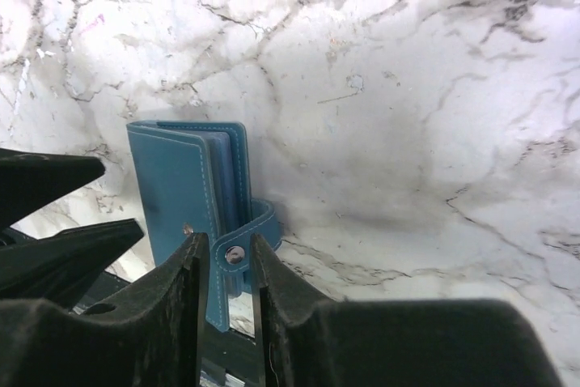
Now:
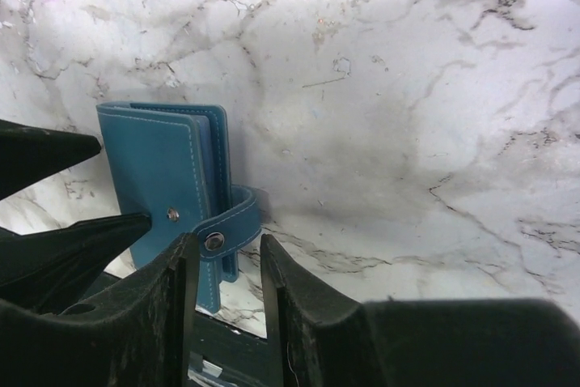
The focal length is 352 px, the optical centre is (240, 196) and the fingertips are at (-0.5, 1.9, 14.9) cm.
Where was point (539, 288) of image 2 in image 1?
[568, 303]
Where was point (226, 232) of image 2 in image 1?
[245, 243]
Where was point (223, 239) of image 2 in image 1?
[243, 253]
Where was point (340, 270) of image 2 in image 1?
[360, 283]
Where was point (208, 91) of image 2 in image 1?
[228, 109]
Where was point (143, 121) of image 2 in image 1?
[163, 140]
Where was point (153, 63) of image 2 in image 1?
[177, 84]
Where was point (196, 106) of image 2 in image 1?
[217, 123]
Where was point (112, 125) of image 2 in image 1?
[139, 143]
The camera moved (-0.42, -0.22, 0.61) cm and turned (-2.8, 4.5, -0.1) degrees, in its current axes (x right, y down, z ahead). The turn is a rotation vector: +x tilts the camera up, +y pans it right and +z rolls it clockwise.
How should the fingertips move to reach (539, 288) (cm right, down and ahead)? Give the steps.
Same point in image 1: (568, 303)
Lens distortion: small
Corrected for the turn = (568, 303) rotated by (2.8, -4.5, 0.1) degrees = (516, 279)
Shift in x = 516 − 539 = -23 px
Pixels from centre = 516 − 240 = 276 px
Depth = (focal length × move right − pixels from centre × move ahead) ÷ shift = (352 × (-0.42) − 276 × 0.61) ÷ (-23) = (-147.84 − 168.36) ÷ (-23) = -316.2 ÷ (-23) = 13.7 cm
Right of the camera ≈ 11.8 cm
Down from the camera ≈ 3.6 cm
From the fingertips = (right, down, depth) − fingertips = (11.8, 3.6, 13.7) − (-0.5, 1.9, 14.9) = (12.3, 1.7, -1.2) cm
Between the fingers? no
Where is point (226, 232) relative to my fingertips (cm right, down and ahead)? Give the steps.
Same point in image 1: (245, 243)
Lens distortion: small
Corrected for the turn = (245, 243) rotated by (2.8, -4.5, 0.1) degrees = (217, 226)
Shift in x = 217 − 226 = -9 px, too small to triangulate
Depth ≈ 15.6 cm
Right of the camera = (x − centre x) × depth ÷ focal length = (226 − 240) × 15.6 ÷ 352 = -0.6 cm
Down from the camera = (y − centre y) × depth ÷ focal length = (232 − 196) × 15.6 ÷ 352 = 1.6 cm
From the fingertips = (right, down, depth) − fingertips = (-0.6, 1.6, 15.6) − (-0.5, 1.9, 14.9) = (-0.1, -0.3, 0.7) cm
Between the fingers? maybe
